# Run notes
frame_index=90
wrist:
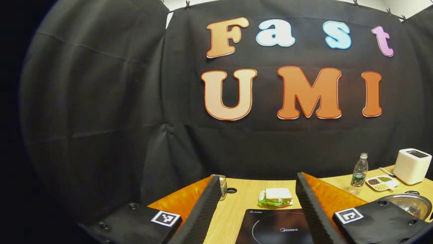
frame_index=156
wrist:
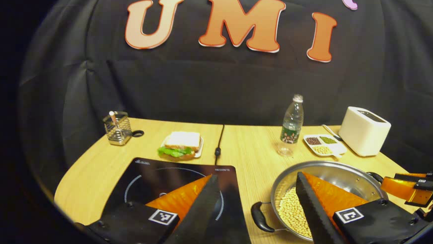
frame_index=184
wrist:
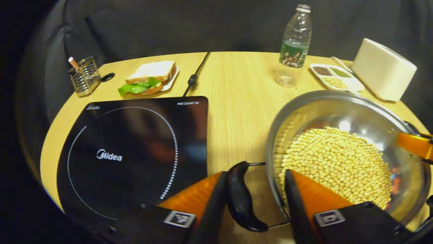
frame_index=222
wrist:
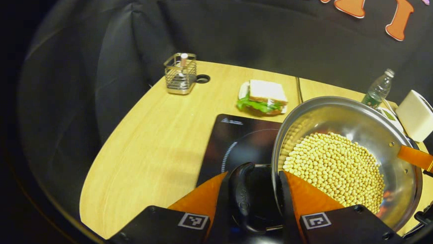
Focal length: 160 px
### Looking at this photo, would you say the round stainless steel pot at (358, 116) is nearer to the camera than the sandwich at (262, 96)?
yes

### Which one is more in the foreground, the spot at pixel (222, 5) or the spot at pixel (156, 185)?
the spot at pixel (156, 185)

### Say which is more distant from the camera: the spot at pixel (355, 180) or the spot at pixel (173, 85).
the spot at pixel (173, 85)

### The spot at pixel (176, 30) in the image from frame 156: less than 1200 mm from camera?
yes

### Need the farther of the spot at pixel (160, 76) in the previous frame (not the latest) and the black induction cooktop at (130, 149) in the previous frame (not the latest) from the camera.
the spot at pixel (160, 76) in the previous frame (not the latest)

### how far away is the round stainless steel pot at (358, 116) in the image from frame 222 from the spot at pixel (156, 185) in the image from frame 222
~382 mm

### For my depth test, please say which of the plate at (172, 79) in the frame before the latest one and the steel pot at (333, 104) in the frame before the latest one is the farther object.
the plate

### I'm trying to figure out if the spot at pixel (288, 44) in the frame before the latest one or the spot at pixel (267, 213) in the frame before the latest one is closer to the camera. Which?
the spot at pixel (267, 213) in the frame before the latest one

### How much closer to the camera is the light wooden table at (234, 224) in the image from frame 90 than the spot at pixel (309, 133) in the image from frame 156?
171 mm

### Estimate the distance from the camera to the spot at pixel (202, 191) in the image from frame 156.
~124 mm

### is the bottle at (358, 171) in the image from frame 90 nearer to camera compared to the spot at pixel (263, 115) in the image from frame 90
yes

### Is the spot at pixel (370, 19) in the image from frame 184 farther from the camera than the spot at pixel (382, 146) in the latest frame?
yes

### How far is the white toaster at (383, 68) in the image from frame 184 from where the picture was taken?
~223 mm

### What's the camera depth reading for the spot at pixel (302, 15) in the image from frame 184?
~227 mm

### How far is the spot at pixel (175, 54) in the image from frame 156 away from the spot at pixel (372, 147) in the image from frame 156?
~939 mm

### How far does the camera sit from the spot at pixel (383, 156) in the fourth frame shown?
~158 mm

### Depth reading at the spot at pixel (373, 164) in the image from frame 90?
~530 mm

